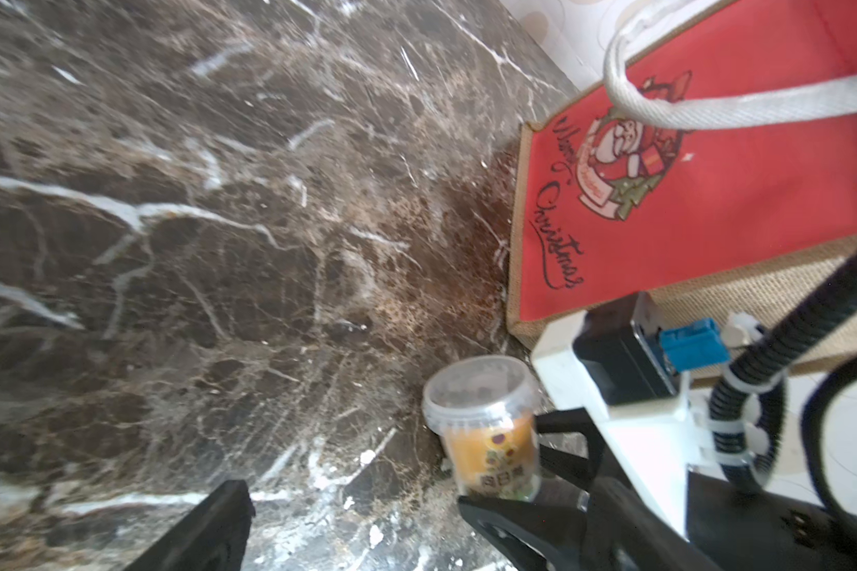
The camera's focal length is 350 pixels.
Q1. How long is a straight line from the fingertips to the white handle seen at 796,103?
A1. Around 0.260 meters

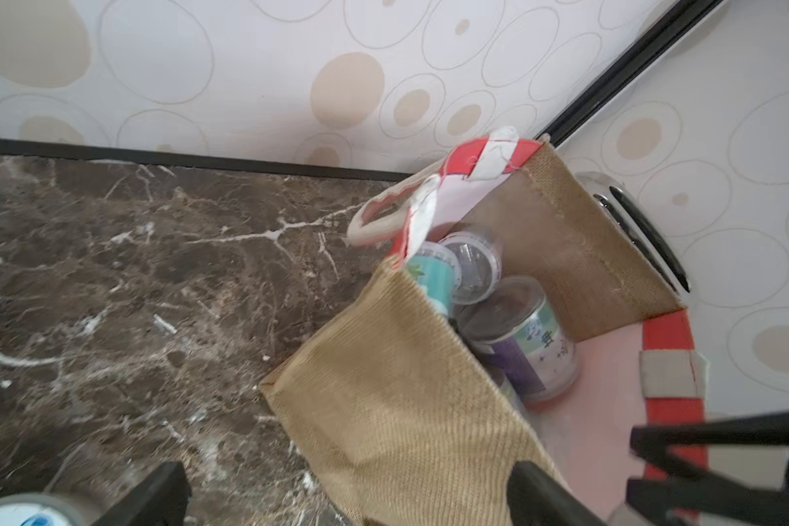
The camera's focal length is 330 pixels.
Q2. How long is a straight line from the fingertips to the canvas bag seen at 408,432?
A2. Around 0.116 meters

